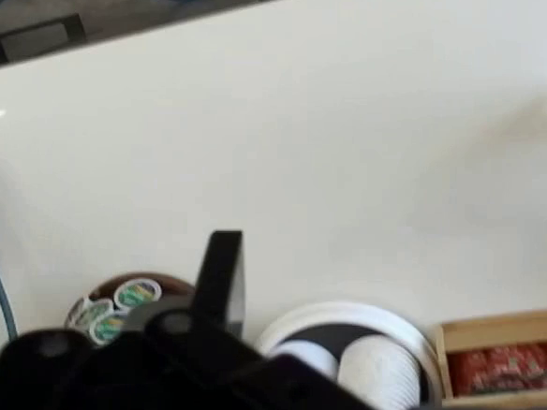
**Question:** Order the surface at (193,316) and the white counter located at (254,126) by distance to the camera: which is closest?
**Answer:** The surface at (193,316)

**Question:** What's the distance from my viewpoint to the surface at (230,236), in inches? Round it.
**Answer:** 6 inches

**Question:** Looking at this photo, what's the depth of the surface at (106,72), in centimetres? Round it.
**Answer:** 71 centimetres

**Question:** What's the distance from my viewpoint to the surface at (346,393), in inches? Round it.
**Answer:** 4 inches

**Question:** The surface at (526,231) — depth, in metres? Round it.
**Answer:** 0.71 metres

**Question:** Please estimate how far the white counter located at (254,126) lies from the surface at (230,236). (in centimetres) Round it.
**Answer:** 57 centimetres

